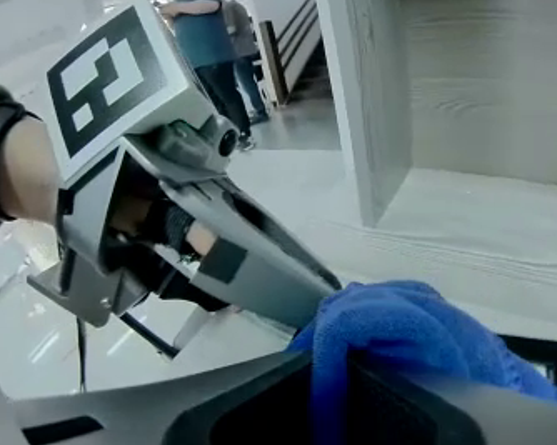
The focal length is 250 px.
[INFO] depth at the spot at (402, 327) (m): 0.09
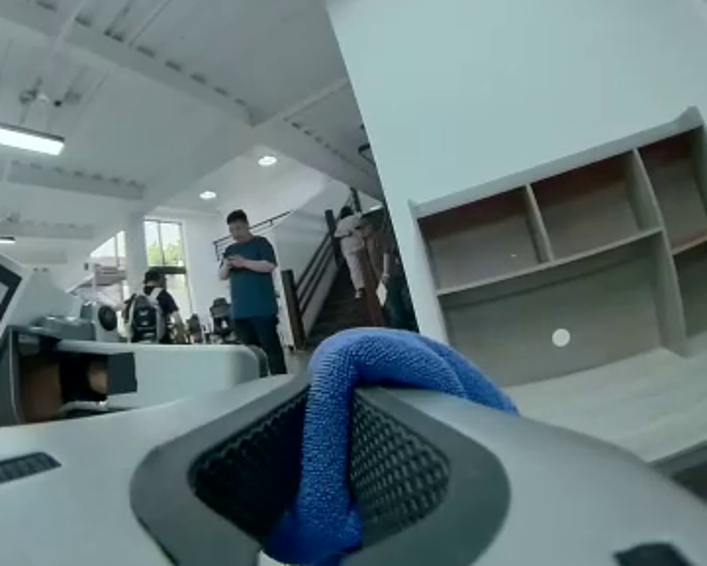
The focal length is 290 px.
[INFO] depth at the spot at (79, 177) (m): 2.21
